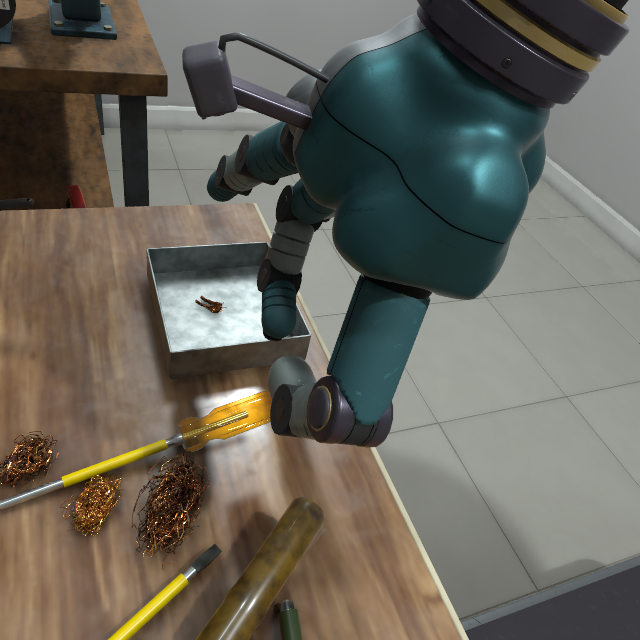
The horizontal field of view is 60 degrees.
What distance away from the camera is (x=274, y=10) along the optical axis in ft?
7.473

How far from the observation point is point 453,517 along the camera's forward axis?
1.299 metres

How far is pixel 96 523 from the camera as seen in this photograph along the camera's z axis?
15.47 inches

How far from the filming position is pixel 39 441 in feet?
1.373

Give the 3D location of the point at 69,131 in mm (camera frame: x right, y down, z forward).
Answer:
(-842, -634, 1878)

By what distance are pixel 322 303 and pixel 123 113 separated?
0.979 metres

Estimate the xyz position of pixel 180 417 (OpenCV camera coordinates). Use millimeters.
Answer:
(-119, 83, 477)

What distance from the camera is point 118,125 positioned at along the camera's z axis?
2366mm

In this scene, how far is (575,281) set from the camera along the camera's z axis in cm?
214.7

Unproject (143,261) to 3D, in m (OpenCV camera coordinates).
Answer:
(-0.195, -0.065, 0.618)

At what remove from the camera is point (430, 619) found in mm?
392

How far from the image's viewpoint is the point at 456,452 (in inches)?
56.68

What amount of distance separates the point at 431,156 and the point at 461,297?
2.84 inches

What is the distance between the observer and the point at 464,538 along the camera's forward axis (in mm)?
1264

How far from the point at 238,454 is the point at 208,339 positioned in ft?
0.435

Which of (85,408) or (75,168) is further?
(75,168)

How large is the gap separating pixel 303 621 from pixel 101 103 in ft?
7.528

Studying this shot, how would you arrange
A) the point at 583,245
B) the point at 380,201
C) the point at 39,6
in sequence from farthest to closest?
the point at 583,245
the point at 39,6
the point at 380,201

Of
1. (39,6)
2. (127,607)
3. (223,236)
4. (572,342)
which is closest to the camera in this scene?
(127,607)

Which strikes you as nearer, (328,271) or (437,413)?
(437,413)

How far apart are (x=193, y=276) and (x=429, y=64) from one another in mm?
428

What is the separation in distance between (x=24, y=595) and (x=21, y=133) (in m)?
1.827
